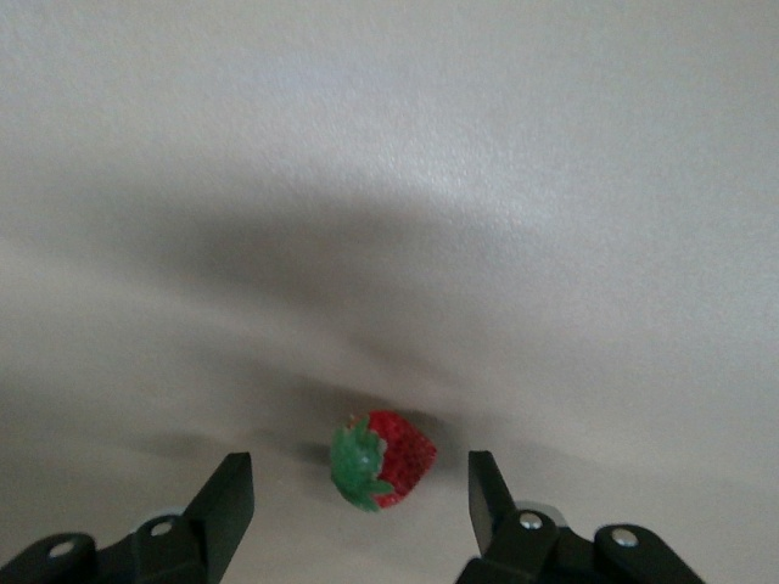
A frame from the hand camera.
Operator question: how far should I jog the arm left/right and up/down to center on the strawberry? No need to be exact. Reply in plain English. Shift it 7 millimetres right and 10 millimetres up.
